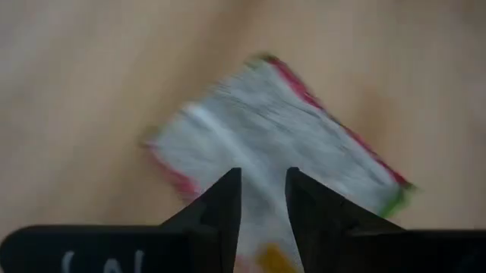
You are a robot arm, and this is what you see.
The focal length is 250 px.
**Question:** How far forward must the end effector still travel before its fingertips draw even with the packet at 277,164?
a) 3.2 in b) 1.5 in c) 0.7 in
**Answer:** b) 1.5 in

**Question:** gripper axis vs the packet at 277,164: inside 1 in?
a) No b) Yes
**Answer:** b) Yes

